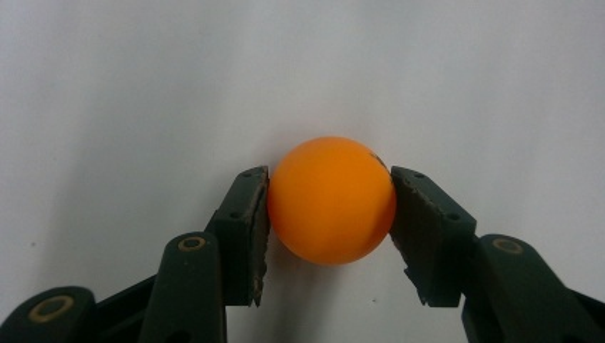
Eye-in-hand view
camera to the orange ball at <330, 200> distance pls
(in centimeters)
approx. 7.7 cm
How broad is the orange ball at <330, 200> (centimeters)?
approx. 3.5 cm
